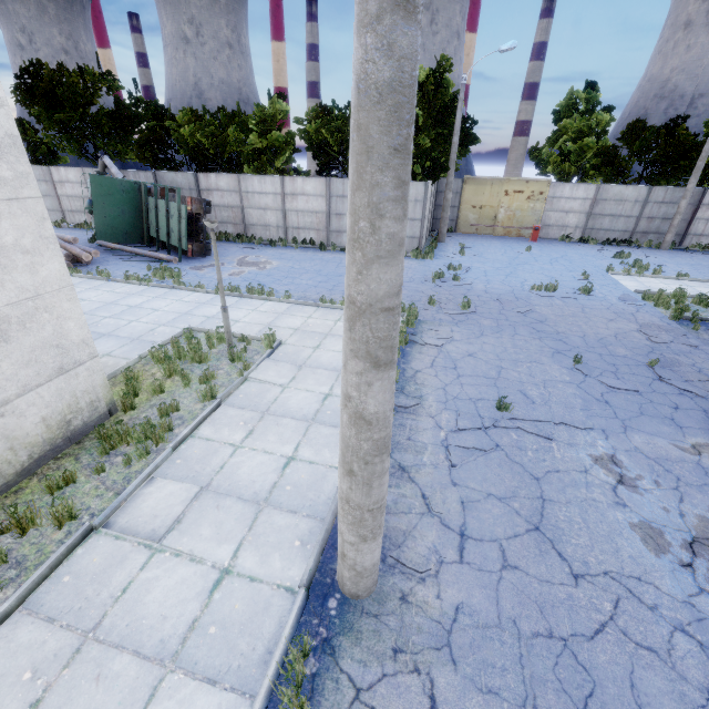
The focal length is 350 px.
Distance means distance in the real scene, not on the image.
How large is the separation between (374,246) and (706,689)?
5.41 meters

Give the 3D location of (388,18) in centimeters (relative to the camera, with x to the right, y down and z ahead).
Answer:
(17, -169, 178)

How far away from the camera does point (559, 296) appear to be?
14.2 metres

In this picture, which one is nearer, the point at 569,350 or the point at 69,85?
the point at 569,350

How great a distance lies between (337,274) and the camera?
16.3 metres

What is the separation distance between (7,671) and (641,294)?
20097 mm

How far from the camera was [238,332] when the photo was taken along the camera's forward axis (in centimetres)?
1016

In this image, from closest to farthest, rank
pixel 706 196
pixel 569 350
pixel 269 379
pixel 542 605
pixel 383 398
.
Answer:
pixel 383 398 < pixel 542 605 < pixel 269 379 < pixel 569 350 < pixel 706 196

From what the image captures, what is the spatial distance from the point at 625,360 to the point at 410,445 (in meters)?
7.24

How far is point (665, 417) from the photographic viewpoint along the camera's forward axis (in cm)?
746

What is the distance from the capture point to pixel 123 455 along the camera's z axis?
607 centimetres

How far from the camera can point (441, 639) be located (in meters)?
3.84

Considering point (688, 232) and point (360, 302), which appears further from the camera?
point (688, 232)

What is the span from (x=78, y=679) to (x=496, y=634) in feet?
14.1

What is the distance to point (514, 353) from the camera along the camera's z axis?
980 cm

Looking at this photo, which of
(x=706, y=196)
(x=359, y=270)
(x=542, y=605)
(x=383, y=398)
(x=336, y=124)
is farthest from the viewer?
(x=706, y=196)

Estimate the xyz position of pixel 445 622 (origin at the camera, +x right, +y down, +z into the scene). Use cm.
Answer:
(103, 301, 399)

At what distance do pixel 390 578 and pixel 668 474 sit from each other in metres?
5.22

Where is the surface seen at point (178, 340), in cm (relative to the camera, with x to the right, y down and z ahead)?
(-464, -37, 938)

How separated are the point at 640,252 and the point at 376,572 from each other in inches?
1057

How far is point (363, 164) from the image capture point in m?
2.11

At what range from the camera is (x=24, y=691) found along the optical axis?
338 cm

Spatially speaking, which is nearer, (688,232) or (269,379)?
(269,379)
